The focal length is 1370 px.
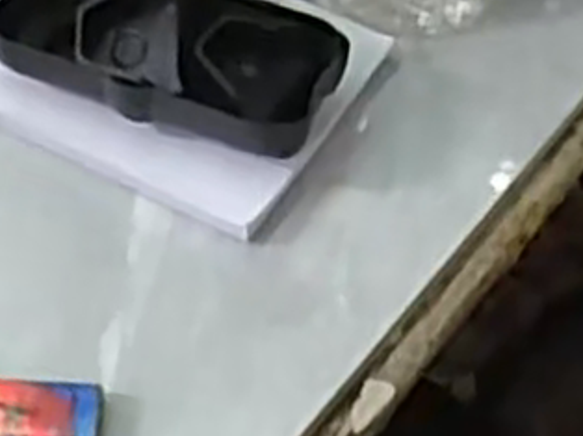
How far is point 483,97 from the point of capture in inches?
18.05

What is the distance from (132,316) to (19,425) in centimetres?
5.2

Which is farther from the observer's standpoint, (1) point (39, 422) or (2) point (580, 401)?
(2) point (580, 401)

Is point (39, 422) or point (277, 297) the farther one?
point (277, 297)

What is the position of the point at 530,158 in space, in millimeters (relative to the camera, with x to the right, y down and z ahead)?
(76, -19, 444)

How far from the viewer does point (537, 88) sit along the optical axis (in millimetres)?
463

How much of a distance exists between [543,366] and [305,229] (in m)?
0.291

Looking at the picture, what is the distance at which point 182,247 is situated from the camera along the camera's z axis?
0.412 metres

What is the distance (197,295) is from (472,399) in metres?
0.281

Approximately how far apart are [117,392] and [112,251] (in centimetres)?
5.1

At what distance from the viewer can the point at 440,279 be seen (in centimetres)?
41.7

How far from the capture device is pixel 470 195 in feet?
1.412

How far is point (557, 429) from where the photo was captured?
0.652 metres

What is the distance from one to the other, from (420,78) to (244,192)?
0.084m

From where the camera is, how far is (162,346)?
38.9cm

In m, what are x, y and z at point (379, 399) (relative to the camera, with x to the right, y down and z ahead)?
(0.025, 0.052, 0.395)

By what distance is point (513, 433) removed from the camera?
2.113ft

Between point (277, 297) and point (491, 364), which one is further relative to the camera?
point (491, 364)

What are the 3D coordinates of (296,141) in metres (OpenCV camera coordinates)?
(0.001, -0.023, 0.411)

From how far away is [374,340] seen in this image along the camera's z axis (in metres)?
0.394

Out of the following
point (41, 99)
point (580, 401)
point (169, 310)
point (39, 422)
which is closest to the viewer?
point (39, 422)

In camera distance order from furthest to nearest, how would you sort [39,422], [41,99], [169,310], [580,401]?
[580,401] → [41,99] → [169,310] → [39,422]
